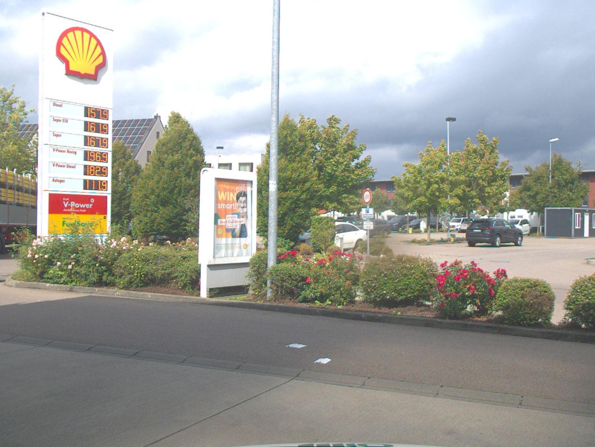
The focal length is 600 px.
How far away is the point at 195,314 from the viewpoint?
1056 centimetres

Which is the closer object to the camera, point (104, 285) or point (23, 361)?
point (23, 361)

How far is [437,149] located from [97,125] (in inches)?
1026

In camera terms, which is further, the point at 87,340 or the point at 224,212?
the point at 224,212

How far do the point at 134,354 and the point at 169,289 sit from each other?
20.5 feet

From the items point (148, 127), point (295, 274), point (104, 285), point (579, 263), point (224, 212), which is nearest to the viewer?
point (295, 274)

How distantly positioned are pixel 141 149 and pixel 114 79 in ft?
200

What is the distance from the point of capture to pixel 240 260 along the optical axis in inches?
536

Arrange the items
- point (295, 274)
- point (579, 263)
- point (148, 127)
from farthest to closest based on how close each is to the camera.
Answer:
point (148, 127) → point (579, 263) → point (295, 274)

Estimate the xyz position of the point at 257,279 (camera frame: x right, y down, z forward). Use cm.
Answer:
(-88, 116, 1315)

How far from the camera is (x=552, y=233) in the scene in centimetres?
4991

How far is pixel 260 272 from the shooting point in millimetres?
13096

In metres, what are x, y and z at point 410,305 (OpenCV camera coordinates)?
(1.94, 1.34, 10.29)

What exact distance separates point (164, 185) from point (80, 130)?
14.6 metres

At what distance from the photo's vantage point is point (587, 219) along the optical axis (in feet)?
166

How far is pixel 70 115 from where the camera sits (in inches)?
680

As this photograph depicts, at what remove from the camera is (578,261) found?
23.9m

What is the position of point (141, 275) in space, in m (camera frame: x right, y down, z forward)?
(-3.44, 1.09, 13.39)

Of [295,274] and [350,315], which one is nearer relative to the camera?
[350,315]

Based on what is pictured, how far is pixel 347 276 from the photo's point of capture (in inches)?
428

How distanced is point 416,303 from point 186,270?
556cm

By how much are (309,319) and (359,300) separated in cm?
149

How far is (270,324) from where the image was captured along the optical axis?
949 centimetres
